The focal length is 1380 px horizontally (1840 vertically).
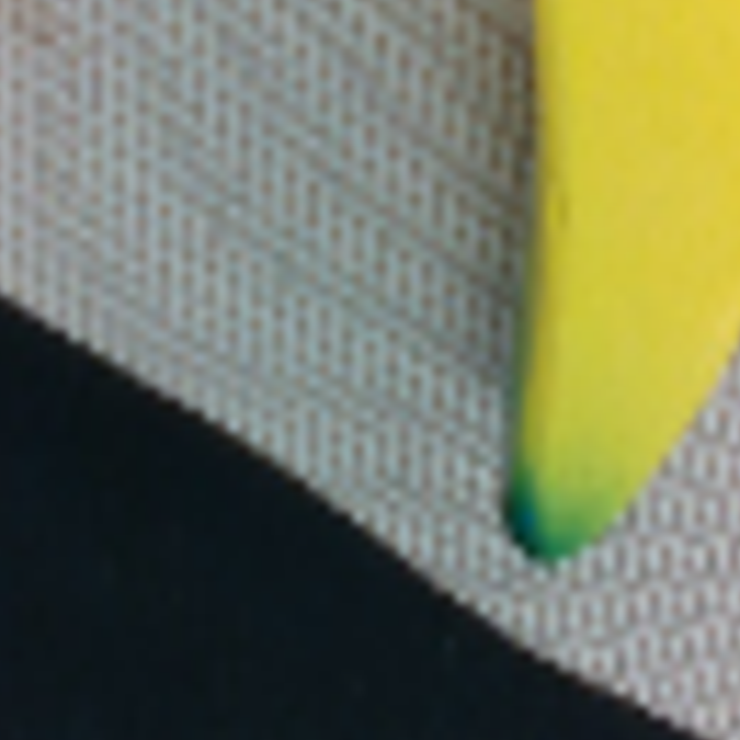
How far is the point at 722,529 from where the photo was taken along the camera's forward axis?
151 mm

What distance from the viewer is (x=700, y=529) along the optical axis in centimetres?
15.1

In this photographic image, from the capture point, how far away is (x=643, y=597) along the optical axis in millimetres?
152

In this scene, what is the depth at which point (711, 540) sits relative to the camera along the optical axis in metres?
0.151
